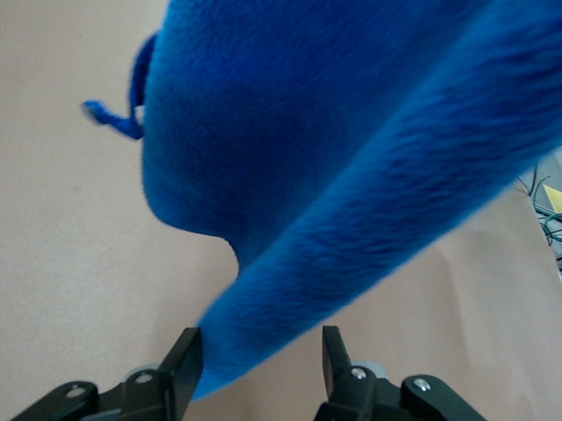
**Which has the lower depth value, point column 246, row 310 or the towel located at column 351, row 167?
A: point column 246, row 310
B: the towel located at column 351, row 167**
B

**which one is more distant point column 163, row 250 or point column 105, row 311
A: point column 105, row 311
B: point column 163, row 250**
B

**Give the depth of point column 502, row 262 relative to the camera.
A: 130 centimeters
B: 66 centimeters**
B

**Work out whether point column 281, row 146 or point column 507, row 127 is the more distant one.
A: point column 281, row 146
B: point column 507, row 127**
A

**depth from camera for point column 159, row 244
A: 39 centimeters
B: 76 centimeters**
A

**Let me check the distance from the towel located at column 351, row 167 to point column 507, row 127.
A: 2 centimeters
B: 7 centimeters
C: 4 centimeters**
C

